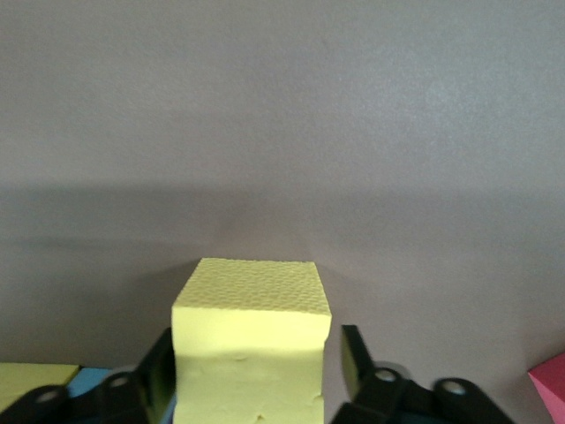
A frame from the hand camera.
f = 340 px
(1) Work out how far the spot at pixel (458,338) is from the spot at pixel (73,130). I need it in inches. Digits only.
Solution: 9.2
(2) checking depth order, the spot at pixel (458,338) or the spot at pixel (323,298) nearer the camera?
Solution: spot at pixel (323,298)
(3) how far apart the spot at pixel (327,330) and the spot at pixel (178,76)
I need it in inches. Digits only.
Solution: 5.3
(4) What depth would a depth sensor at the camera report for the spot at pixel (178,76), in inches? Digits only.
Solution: 6.5
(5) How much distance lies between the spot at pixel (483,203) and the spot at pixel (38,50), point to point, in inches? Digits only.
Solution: 9.2
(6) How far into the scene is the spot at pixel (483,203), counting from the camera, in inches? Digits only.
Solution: 7.1
